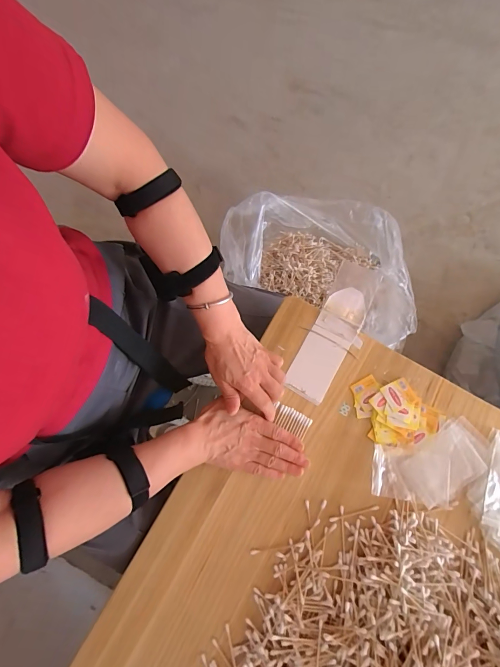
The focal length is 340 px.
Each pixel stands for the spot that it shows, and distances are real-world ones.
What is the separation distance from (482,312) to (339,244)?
0.484 m

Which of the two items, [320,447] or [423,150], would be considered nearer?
[320,447]

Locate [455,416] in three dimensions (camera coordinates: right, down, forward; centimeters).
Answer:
(28.8, 11.6, 47.4)

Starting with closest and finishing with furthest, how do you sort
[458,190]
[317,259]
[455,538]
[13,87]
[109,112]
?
1. [13,87]
2. [109,112]
3. [455,538]
4. [317,259]
5. [458,190]

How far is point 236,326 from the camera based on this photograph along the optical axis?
44.3 centimetres

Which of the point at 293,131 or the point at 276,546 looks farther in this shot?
the point at 293,131

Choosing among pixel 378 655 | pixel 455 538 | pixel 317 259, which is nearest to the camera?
pixel 378 655

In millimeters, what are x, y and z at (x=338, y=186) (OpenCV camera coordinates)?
(302, -500, 1149)

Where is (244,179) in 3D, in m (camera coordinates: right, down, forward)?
(-0.019, -0.566, 1.244)

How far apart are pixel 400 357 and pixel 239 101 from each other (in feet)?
4.239

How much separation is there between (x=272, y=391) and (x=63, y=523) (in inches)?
10.24

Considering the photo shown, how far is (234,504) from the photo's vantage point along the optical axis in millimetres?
461

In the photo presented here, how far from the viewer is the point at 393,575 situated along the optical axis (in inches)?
15.98

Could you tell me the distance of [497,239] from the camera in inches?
43.96

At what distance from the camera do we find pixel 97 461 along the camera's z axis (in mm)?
357

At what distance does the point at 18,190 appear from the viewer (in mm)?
211

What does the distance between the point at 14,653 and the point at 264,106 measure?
65.55 inches

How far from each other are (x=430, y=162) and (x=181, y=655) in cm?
146.2

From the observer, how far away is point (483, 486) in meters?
0.445

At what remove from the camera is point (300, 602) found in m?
0.415

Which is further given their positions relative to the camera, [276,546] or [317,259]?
[317,259]

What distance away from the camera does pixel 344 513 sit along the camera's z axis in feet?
1.475

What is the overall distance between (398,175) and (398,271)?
64.0 cm
